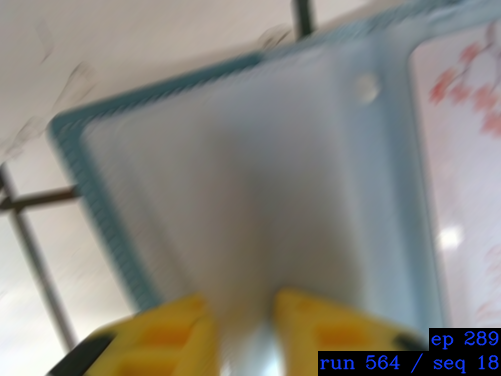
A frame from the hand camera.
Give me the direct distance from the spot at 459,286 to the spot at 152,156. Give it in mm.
91
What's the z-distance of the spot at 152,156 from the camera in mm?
77
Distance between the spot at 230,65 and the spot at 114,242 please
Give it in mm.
58
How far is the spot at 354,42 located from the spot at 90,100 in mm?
72
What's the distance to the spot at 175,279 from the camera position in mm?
86
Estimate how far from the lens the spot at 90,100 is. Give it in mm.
87
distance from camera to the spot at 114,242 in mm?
87
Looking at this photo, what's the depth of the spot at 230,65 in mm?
79
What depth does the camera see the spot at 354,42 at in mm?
73
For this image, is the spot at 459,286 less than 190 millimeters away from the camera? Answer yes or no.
yes
